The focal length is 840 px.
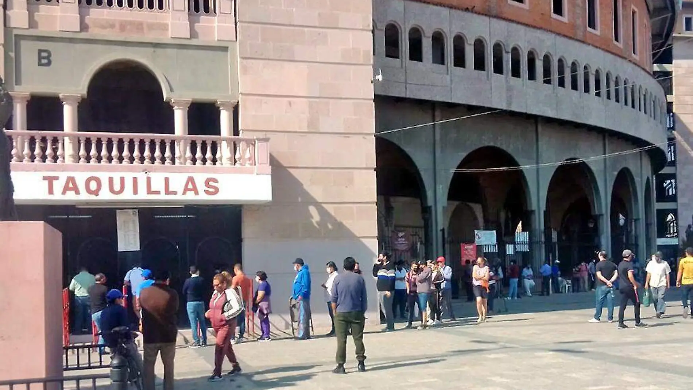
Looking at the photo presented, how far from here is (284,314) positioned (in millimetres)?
18609

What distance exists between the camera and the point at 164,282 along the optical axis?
1057cm

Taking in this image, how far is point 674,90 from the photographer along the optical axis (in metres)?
62.5

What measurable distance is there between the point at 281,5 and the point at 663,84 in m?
49.6

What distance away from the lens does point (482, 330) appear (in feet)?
59.1

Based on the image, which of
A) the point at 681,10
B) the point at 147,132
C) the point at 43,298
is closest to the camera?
the point at 43,298

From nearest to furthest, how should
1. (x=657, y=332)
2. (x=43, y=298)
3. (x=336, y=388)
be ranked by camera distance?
(x=43, y=298), (x=336, y=388), (x=657, y=332)

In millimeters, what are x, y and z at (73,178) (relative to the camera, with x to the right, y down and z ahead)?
(-5396, -320, 16484)

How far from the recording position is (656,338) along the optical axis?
51.2ft

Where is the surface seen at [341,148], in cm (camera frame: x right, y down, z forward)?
(-11, -106, 1920)

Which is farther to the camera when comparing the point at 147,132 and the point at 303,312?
the point at 147,132

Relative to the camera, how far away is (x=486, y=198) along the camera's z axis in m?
41.6

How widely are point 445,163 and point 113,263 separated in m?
15.2

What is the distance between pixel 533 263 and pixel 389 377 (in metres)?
24.4

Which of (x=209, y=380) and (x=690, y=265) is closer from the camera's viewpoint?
(x=209, y=380)

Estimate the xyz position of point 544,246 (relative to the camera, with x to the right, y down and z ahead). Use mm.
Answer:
(8292, 2152, 35062)

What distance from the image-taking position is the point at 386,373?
11914 mm

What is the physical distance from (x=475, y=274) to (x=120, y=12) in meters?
9.99

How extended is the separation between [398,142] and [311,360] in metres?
16.1

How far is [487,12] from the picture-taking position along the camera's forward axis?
30.4 m

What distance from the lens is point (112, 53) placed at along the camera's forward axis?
1794 cm

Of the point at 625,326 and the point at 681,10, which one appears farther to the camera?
the point at 681,10

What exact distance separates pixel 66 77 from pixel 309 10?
5.55m
